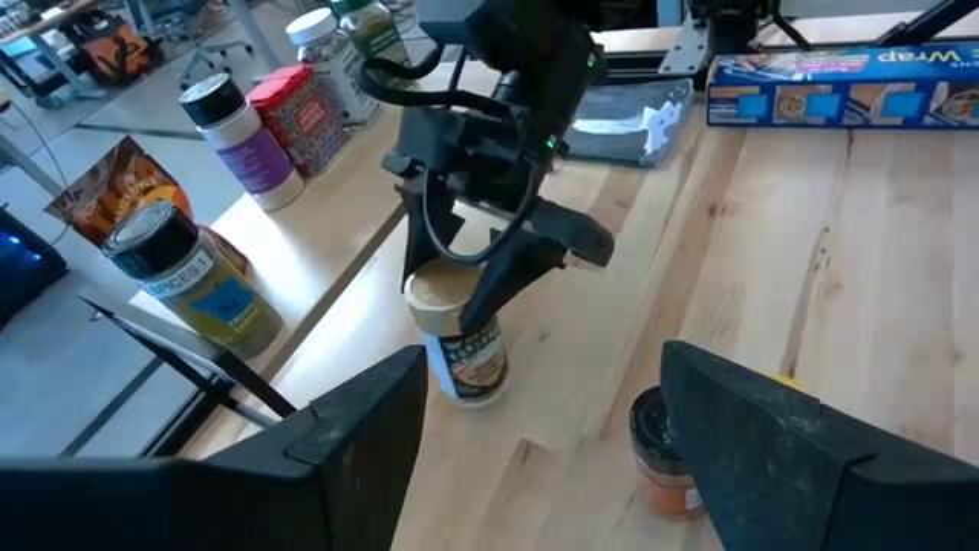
Operator: In gripper-forward terms, how far away is the black lid at 150,242 from the tips? Tell me briefly.
Robot: About 15.2 cm, forward only.
Operator: Is it a move to the right to line the TCP up with the tan-lidded spice jar at 467,357? Reply YES or NO.
Robot: NO
Operator: For alignment with the dark lid at 653,444, how should the TCP move across and up or down in its own frame? Reply in plain English.
Robot: 7.5 cm right and 11.7 cm down to line up with the dark lid at 653,444.
Operator: Moving forward 39 cm along where it's aimed, does the hand stay short of the tan-lidded spice jar at 467,357? Reply YES or NO.
Robot: NO
Operator: How far laterally do the gripper fingers have to travel to be aligned with the black lid at 150,242? Tell me briefly.
Robot: Estimate: 19.1 cm left.
Operator: What distance along the pointing axis separates the jaws from the dark lid at 653,444? Tell me briefly.
Robot: I'd say 12.1 cm.
